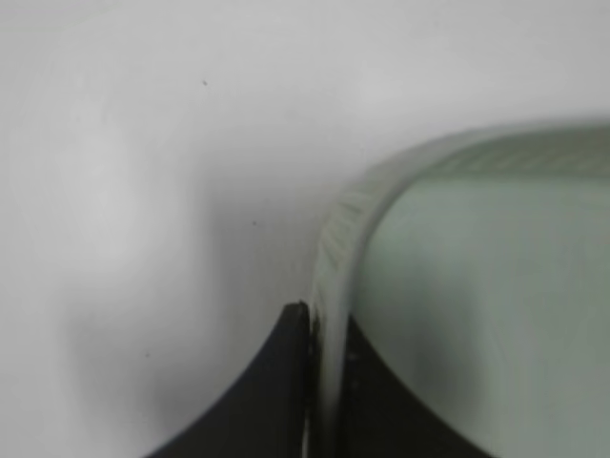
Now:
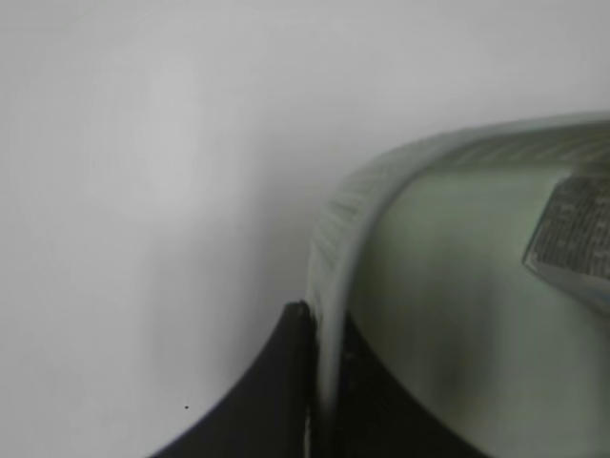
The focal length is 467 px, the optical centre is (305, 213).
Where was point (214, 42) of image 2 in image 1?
[109, 126]
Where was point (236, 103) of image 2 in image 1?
[152, 200]
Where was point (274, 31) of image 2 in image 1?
[187, 100]
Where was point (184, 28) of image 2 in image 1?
[64, 114]
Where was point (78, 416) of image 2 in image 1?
out of view
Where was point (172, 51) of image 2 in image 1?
[53, 147]
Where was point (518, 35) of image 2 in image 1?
[498, 60]
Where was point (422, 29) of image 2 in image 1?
[378, 70]
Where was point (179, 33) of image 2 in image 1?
[58, 123]
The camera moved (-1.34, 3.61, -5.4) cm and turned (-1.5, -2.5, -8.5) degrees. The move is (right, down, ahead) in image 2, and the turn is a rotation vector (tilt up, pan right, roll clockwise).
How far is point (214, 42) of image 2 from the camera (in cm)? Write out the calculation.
Same point in image 1: (109, 126)
Lens distortion: small
Without the rotation = (109, 126) rotated by (1.5, 2.5, 8.5) degrees = (147, 89)
Parallax in x = 147 − 214 = -67 px
Pixels from centre = 147 − 305 = -158 px
Depth = (focal length × move right − pixels from centre × move ahead) / parallax = (467 × (-1.34) − (-158) × (-5.4)) / (-67) = (-625.78 − 853.2) / (-67) = -1478.98 / (-67) = 22.1 cm
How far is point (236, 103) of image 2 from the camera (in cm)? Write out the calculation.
Same point in image 1: (152, 200)
Lens distortion: small
Without the rotation = (152, 200) rotated by (1.5, 2.5, 8.5) degrees = (178, 167)
Parallax in y = 167 − 103 = 64 px
Pixels from centre = 167 − 213 = -46 px
Depth = (focal length × move down − pixels from centre × move ahead) / parallax = (467 × 3.61 − (-46) × (-5.4)) / 64 = (1685.87 − 248.4) / 64 = 1437.47 / 64 = 22.5 cm
